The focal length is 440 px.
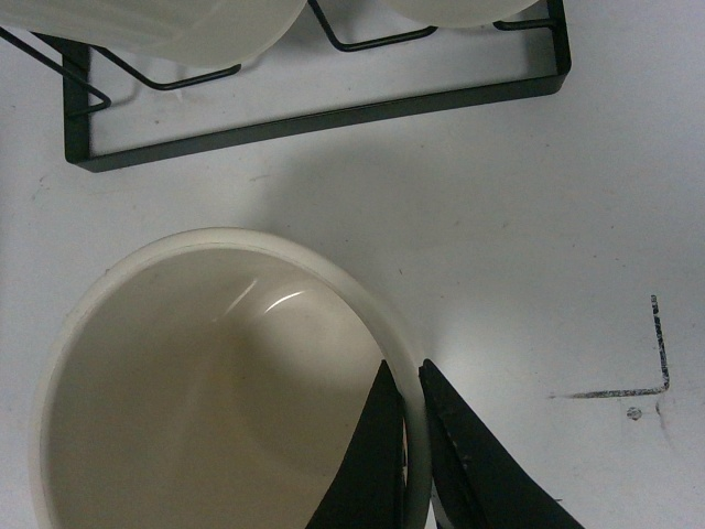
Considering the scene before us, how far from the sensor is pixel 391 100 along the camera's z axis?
7.45 inches

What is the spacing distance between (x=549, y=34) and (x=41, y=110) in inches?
9.95

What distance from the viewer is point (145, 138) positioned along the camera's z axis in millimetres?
214

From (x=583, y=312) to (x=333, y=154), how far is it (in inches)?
4.87

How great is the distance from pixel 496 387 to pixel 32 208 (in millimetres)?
242

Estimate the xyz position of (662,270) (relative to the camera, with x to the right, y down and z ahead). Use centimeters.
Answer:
(12.0, 0.0, 16.8)

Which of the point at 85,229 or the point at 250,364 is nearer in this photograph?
the point at 250,364

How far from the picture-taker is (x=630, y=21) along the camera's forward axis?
0.592 feet

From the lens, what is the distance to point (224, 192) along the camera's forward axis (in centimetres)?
20.6

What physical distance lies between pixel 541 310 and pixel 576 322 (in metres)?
0.014

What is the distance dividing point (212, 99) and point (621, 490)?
24.0 cm

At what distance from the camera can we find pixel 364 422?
0.076 m

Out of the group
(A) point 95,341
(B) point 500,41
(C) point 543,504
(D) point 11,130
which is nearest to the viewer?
(C) point 543,504

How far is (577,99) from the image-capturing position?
0.181 m

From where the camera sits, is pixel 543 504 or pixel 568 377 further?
pixel 568 377

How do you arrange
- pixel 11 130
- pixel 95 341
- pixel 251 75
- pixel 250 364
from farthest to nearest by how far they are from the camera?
1. pixel 11 130
2. pixel 251 75
3. pixel 250 364
4. pixel 95 341

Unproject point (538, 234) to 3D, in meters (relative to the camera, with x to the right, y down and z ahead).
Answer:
(0.075, -0.014, 0.178)

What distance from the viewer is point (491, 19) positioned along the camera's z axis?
0.438ft

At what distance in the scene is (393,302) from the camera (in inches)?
7.30

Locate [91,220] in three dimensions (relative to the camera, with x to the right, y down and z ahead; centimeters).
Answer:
(-13.0, -2.4, 21.7)

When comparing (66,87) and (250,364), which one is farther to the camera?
(66,87)

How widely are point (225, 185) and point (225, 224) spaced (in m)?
0.018

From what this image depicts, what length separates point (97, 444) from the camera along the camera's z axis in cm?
10.7
